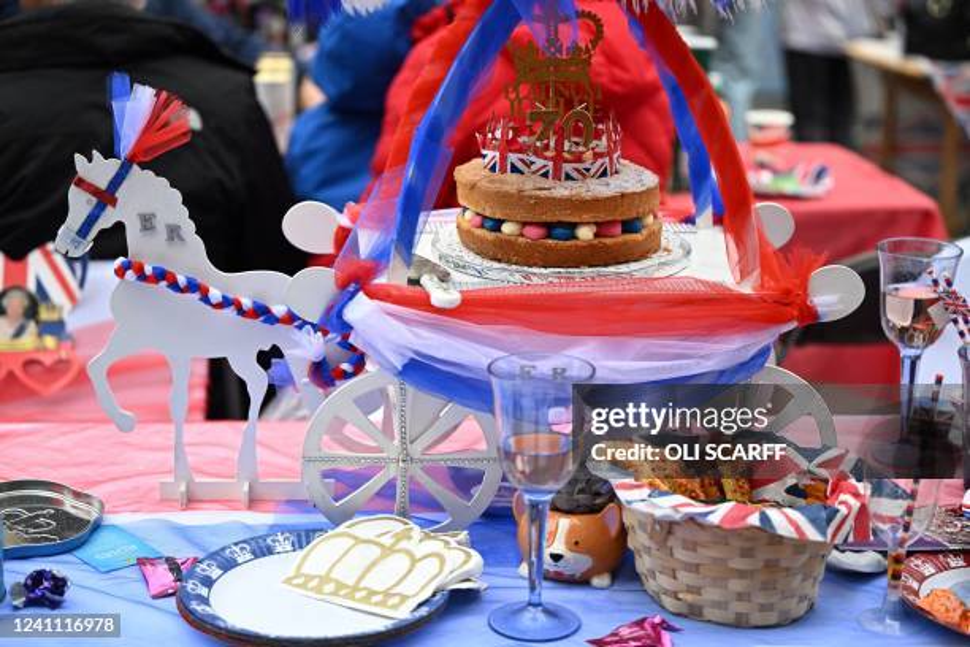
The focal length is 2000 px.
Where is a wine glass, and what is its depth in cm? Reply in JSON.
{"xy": [536, 471], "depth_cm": 145.3}
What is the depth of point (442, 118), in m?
1.637
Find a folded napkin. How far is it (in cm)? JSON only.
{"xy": [384, 565], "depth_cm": 158.9}
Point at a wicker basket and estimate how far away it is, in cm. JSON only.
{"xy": [725, 570], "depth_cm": 152.2}
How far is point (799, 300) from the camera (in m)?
1.649
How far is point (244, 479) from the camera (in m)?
1.761
